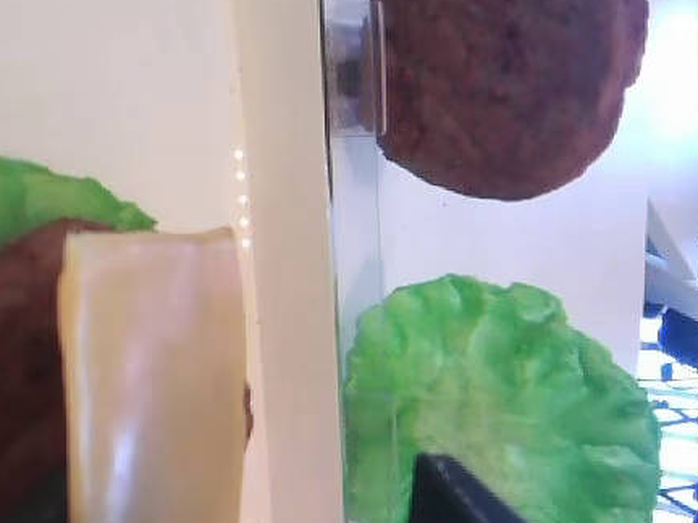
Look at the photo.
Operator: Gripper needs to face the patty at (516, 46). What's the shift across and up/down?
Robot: 0.078 metres to the right, then 0.055 metres up.
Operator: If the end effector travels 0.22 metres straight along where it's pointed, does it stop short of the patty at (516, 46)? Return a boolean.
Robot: False
